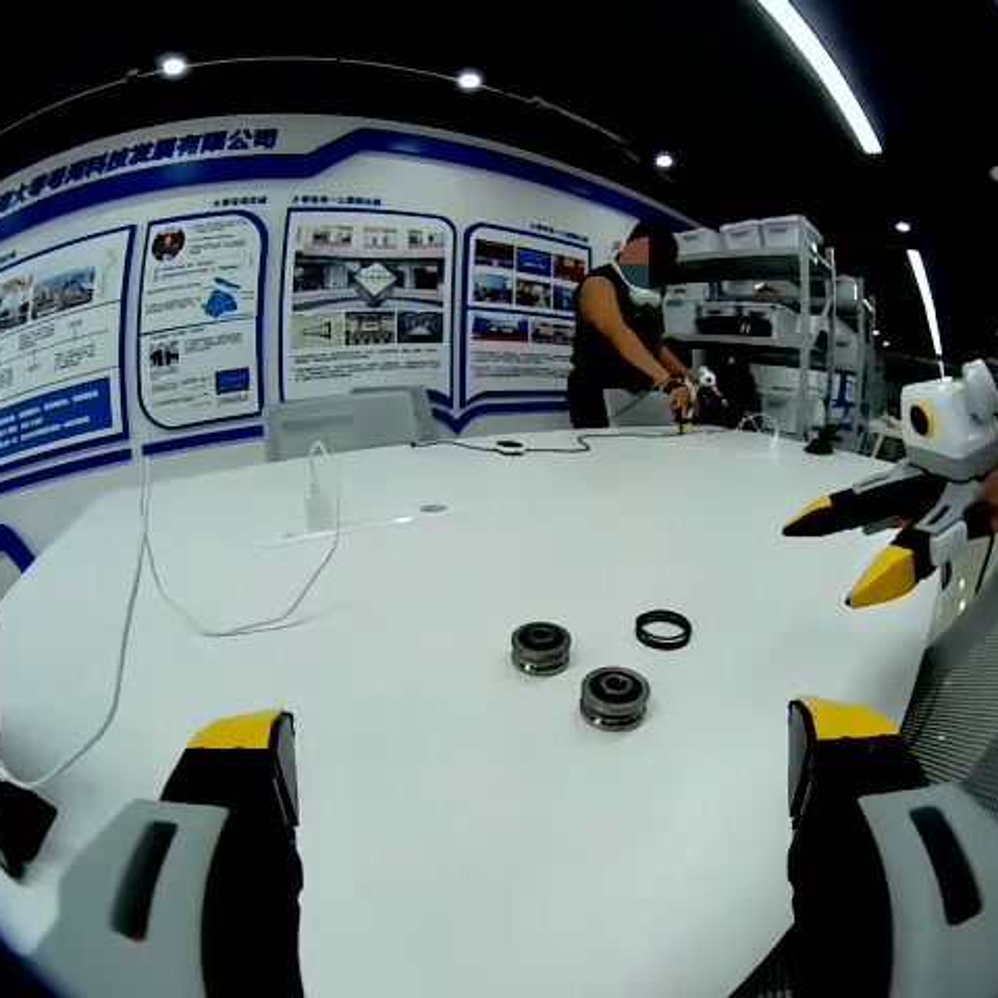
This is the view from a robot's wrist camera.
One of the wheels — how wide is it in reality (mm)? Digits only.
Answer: 39
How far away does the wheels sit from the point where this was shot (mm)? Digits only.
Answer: 283
